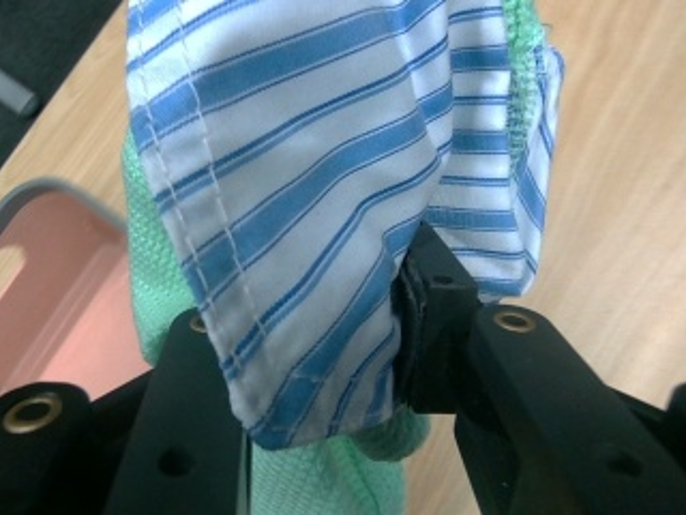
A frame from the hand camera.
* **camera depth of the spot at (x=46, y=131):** 36.8 cm
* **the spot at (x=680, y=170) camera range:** 29.0 cm
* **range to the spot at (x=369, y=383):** 7.8 cm
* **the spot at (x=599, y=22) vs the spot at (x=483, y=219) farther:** The spot at (x=599, y=22)
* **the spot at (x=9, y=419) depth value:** 5.5 cm
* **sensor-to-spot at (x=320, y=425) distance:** 7.0 cm
